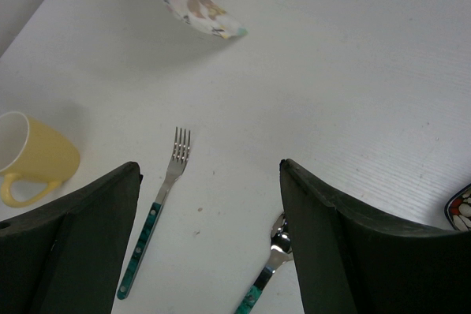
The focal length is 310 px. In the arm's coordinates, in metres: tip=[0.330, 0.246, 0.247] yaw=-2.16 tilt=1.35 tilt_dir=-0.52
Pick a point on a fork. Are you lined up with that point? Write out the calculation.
Fork: pixel (155, 207)
Where the gripper would land if lowered straight down: (277, 230)
Gap right in the picture ≈ -0.145 m
Gap up in the picture ≈ 0.034 m
Picture right, in the arm's axes = (cos(yaw), sin(yaw)) = (cos(-2.16), sin(-2.16)) = (-0.556, -0.831)
Picture up, in the arm's axes = (-sin(yaw), cos(yaw)) = (0.831, -0.556)
Move = gap right · picture right + gap up · picture up = -0.145 · (-0.556, -0.831) + 0.034 · (0.831, -0.556) = (0.109, 0.102) m
Target = tip + move = (0.330, 0.246) + (0.109, 0.102) = (0.439, 0.348) m
Distance to move = √(0.109² + 0.102²) = 0.149 m
Lined up (within 0.02 m)? 0.149 ≥ 0.02, so no
